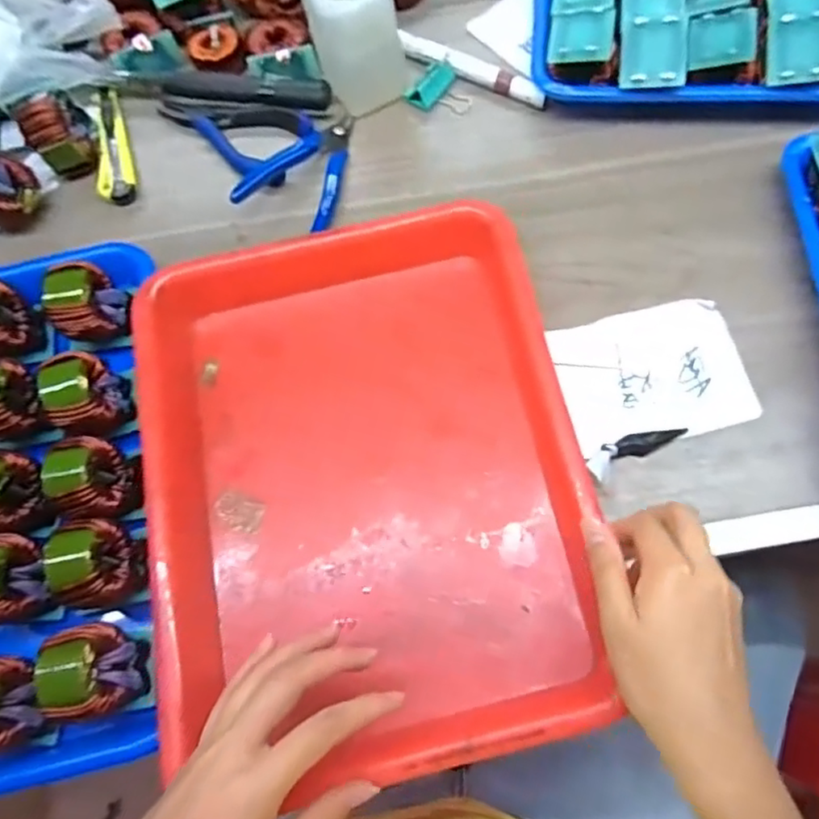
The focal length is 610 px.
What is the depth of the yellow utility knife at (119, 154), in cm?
47.7
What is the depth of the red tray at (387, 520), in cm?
37.7
